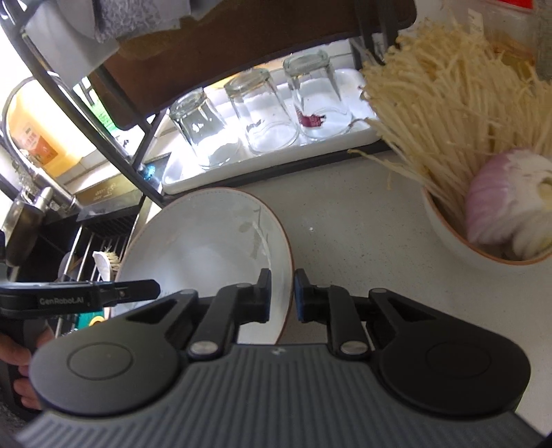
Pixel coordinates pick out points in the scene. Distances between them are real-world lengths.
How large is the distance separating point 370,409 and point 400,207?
0.630 ft

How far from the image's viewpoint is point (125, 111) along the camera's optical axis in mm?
271

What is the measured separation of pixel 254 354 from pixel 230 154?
0.283 meters

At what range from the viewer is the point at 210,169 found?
0.277 meters

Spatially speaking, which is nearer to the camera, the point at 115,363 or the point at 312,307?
the point at 115,363

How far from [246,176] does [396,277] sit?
7.07 inches

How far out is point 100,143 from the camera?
21.1cm

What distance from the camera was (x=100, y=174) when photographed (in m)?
0.469

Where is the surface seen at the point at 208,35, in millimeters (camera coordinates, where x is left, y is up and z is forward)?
(73, 180, 208)

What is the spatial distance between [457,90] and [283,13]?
0.581 feet

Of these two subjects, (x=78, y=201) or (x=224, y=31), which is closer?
(x=224, y=31)

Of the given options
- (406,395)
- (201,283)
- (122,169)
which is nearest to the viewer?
(406,395)

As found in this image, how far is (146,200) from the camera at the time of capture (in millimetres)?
335

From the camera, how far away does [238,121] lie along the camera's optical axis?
29.9 cm

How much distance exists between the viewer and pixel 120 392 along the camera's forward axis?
34 mm

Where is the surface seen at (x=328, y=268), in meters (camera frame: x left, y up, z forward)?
(-0.039, -0.046, 0.196)

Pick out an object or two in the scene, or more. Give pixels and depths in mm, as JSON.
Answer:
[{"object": "white bowl", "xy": [459, 238], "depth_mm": 109}]

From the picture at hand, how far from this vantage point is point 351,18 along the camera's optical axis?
0.189 meters
